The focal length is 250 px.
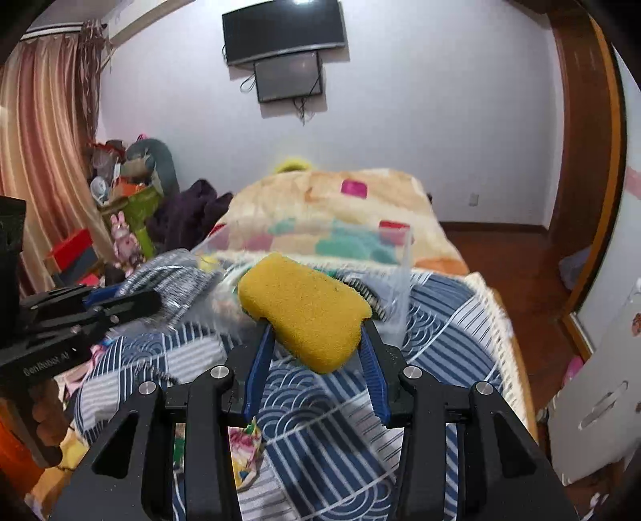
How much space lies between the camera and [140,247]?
941 millimetres

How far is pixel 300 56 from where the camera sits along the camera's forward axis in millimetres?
1031

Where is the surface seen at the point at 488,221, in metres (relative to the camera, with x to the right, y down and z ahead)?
(1.339, -0.347, 1.533)

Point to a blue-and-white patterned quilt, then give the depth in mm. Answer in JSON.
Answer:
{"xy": [441, 320], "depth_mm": 238}

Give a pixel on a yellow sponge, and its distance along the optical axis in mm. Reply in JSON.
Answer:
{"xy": [305, 312], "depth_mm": 98}

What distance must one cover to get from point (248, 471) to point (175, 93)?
1.960 metres

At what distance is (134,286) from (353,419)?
0.190 metres

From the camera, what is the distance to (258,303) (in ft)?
0.319

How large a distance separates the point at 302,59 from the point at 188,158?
103.2 cm

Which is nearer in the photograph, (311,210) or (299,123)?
(311,210)

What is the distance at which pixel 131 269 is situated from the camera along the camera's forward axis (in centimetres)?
85.4

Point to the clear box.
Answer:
(401, 280)

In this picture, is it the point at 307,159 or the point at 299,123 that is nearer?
the point at 299,123

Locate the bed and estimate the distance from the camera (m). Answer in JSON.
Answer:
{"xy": [440, 347], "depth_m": 0.213}

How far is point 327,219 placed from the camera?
2.060 feet

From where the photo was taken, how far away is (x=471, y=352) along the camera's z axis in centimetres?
19.2

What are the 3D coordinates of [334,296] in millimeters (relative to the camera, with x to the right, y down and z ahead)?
(9, 13, 105)

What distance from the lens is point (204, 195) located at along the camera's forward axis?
0.832 meters

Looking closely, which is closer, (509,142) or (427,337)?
(427,337)

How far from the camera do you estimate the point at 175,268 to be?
0.148m

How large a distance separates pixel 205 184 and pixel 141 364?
80.6cm

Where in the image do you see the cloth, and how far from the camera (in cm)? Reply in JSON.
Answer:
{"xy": [176, 288], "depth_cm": 14.4}
